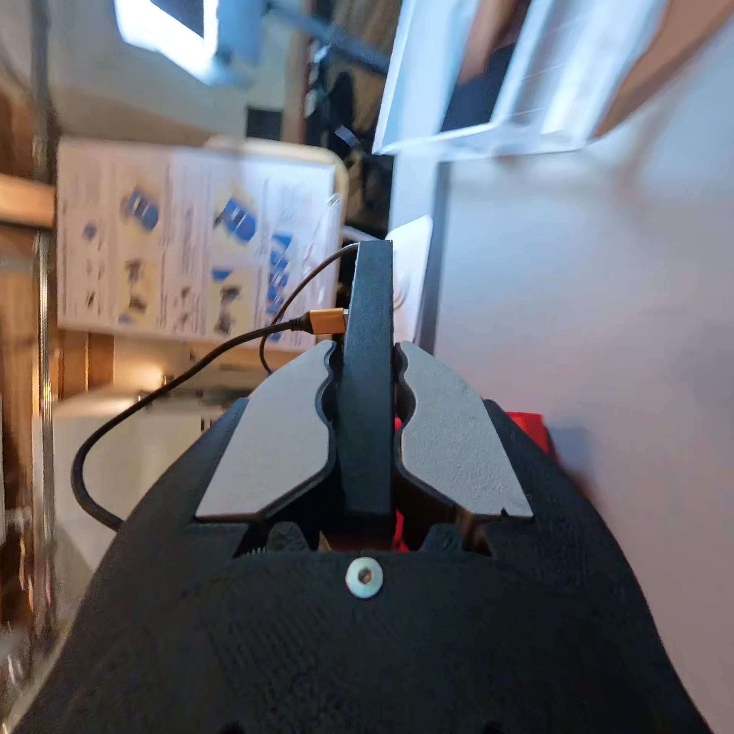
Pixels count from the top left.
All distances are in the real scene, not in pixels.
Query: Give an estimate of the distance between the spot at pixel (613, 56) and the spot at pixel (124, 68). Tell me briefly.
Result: Somewhere around 5460 millimeters.
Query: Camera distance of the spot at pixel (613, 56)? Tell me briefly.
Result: About 256 millimeters from the camera.
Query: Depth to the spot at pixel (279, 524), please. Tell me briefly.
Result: I'd estimate 60 millimeters.
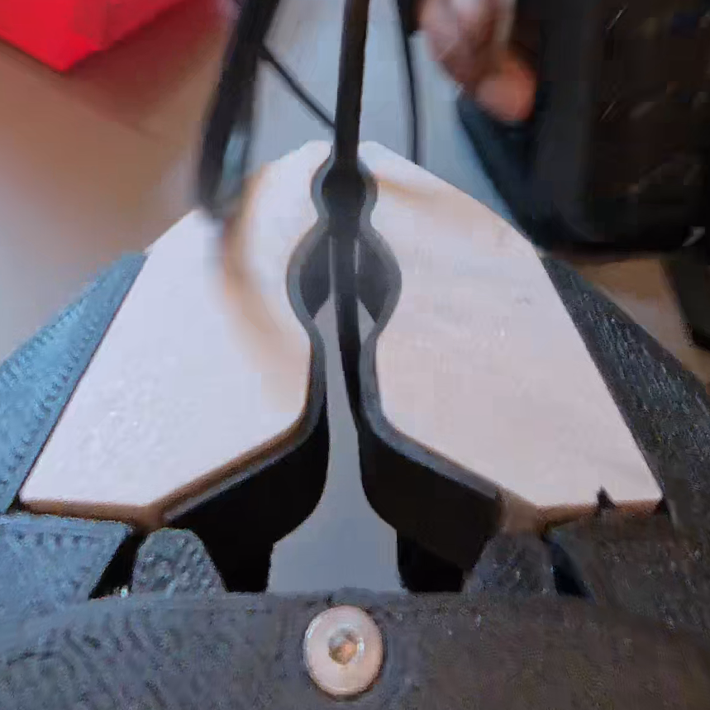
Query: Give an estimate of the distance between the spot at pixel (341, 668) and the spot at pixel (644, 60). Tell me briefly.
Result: Somewhere around 161 millimeters.
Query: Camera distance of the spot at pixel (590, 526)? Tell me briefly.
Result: About 68 millimeters from the camera.
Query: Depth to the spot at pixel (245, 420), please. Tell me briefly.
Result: I'd estimate 75 millimeters.
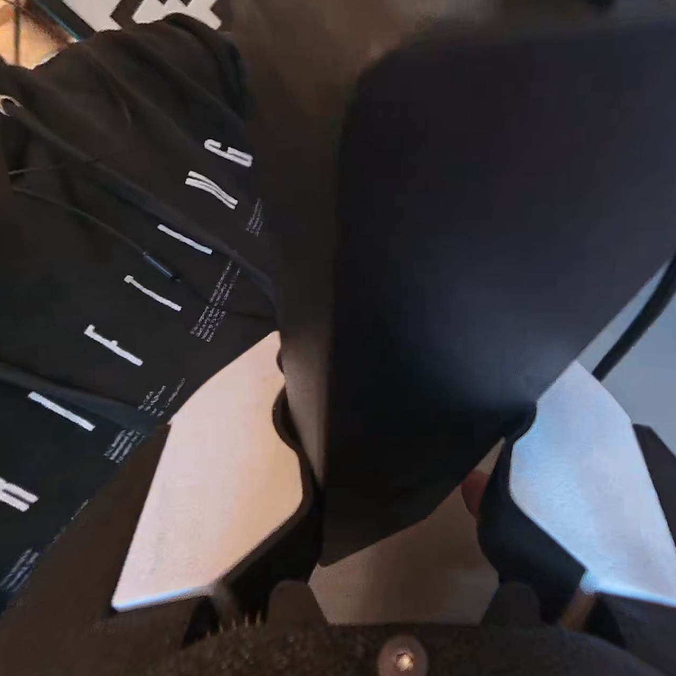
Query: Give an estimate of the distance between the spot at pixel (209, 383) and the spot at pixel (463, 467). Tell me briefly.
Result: Somewhere around 64 millimeters.
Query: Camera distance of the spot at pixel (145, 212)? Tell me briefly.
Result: About 302 millimeters from the camera.
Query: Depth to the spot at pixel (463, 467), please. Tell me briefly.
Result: I'd estimate 98 millimeters.
